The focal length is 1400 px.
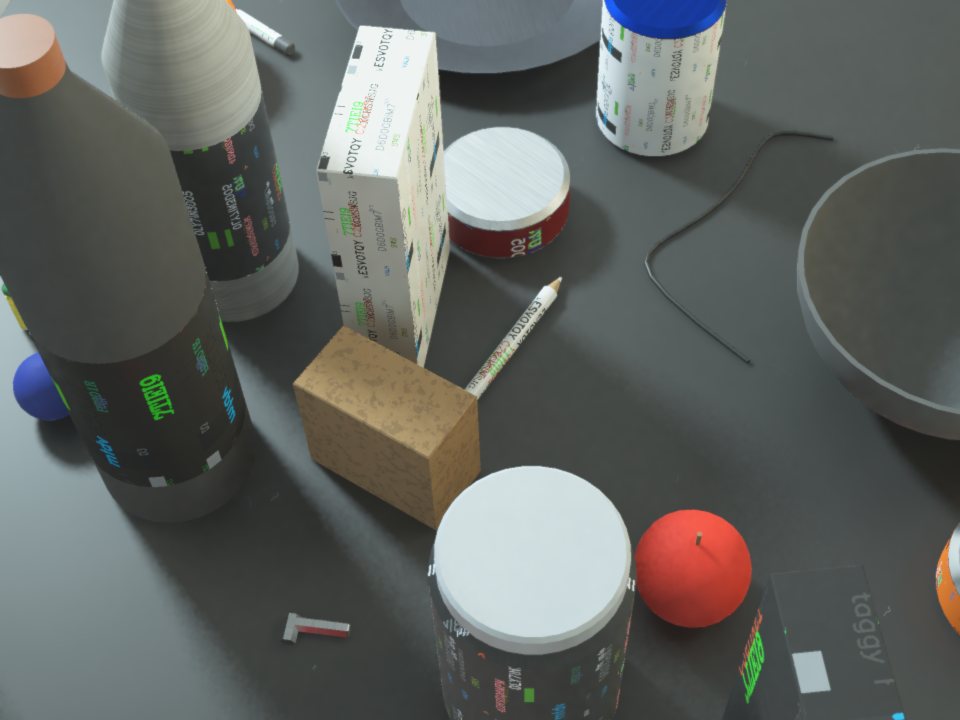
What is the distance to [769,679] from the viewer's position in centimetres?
56.5

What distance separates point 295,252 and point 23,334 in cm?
17.1

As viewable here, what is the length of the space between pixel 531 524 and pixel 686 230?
1.120ft

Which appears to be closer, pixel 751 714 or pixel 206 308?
pixel 751 714

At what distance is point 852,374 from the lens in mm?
732

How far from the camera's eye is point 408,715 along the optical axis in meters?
0.703

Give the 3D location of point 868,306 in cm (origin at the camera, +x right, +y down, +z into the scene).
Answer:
(23.1, -3.2, 83.1)

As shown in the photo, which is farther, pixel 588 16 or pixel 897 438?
pixel 588 16

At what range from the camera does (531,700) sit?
604 millimetres

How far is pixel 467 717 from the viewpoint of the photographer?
2.146 ft

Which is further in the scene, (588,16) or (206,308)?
(588,16)

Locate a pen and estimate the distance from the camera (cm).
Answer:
(513,339), 82.1 cm

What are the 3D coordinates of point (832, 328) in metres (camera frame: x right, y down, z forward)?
(0.204, -0.018, 0.810)

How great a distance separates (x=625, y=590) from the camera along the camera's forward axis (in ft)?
1.917

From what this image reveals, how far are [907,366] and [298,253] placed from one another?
37.4cm

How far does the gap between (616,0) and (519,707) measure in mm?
436

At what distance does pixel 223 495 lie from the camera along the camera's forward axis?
768 millimetres

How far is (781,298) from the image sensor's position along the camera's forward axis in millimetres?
845
